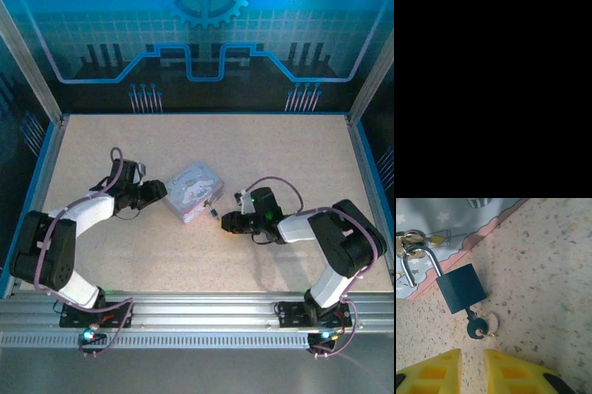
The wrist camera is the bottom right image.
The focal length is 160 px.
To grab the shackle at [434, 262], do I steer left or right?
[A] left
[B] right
A
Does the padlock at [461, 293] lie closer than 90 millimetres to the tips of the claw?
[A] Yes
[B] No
A
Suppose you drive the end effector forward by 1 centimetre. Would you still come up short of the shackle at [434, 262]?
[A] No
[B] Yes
B
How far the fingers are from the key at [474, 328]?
1.8 centimetres
